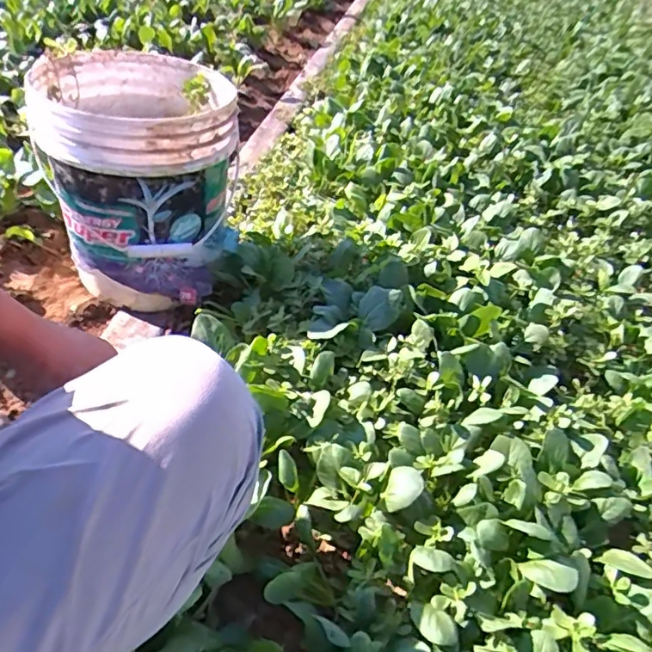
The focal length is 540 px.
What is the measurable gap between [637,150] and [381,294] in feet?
3.500

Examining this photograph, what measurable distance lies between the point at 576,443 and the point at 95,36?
1959 mm

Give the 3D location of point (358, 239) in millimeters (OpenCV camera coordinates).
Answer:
(62, -167, 1053)

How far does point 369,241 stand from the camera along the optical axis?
1.045m

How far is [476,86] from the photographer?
176.6cm

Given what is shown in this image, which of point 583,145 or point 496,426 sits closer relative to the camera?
point 496,426

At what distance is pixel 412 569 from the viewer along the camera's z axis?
0.576 meters

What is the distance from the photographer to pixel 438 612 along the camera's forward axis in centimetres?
54.7

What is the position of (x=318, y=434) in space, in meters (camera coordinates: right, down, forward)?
(-0.010, 0.142, 0.710)

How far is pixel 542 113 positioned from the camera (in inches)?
64.19

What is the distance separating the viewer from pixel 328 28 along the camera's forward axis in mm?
2540

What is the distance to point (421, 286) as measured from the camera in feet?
3.006

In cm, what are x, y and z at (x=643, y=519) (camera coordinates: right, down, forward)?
(39.7, 24.2, 67.9)

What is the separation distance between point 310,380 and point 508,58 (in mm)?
1911

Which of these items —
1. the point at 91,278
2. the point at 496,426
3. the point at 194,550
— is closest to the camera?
the point at 194,550

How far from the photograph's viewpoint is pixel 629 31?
2.211m

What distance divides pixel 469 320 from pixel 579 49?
6.057 feet

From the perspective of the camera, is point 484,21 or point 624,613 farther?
point 484,21

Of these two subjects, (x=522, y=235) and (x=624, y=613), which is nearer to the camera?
(x=624, y=613)

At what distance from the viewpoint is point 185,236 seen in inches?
36.01

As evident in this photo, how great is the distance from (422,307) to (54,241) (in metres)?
0.723

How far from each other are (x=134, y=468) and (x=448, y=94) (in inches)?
63.88

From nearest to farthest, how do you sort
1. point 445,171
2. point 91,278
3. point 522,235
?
1. point 91,278
2. point 522,235
3. point 445,171
